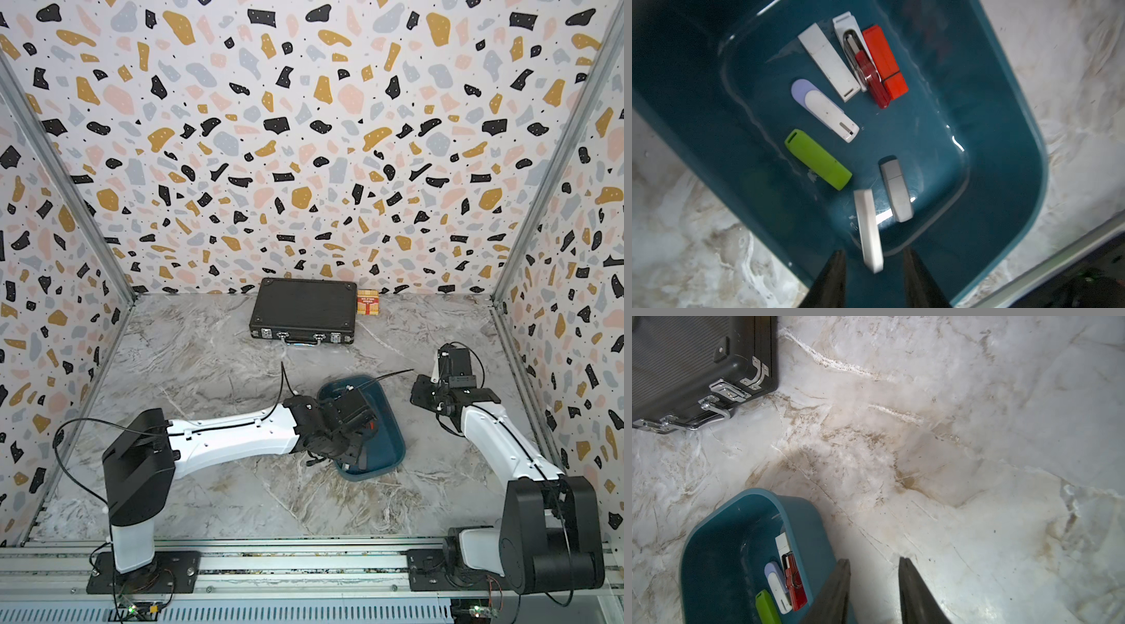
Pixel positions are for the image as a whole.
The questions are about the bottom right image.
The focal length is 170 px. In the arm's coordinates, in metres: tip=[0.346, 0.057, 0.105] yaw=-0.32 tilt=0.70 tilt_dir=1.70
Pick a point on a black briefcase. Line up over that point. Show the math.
Black briefcase: pixel (685, 369)
Where the gripper would land: (906, 535)
Error right in the image ≈ -0.283 m
Error up in the image ≈ 0.196 m
Image right, in the arm's axes = (cos(yaw), sin(yaw)) = (cos(-0.32), sin(-0.32)) = (0.949, -0.315)
Image up, in the arm's axes = (-sin(yaw), cos(yaw)) = (0.315, 0.949)
Move = error right * image right + error up * image up = -0.283 * (0.949, -0.315) + 0.196 * (0.315, 0.949) = (-0.207, 0.275) m
Goal = tip + move = (0.346, 0.057) + (-0.207, 0.275) = (0.139, 0.332) m
Length of the move = sqrt((-0.207)^2 + 0.275^2) = 0.344 m
Already lined up (within 0.02 m)? 0.344 >= 0.02, so no
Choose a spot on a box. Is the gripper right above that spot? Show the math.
Box: pixel (802, 518)
Where the gripper would land: (906, 535)
Error right in the image ≈ -0.095 m
Error up in the image ≈ 0.016 m
Image right, in the arm's axes = (cos(yaw), sin(yaw)) = (cos(-0.32), sin(-0.32)) = (0.949, -0.315)
Image up, in the arm's axes = (-sin(yaw), cos(yaw)) = (0.315, 0.949)
Move = error right * image right + error up * image up = -0.095 * (0.949, -0.315) + 0.016 * (0.315, 0.949) = (-0.085, 0.045) m
Goal = tip + move = (0.346, 0.057) + (-0.085, 0.045) = (0.261, 0.102) m
Length of the move = sqrt((-0.085)^2 + 0.045^2) = 0.096 m
Lined up (within 0.02 m)? 0.096 >= 0.02, so no
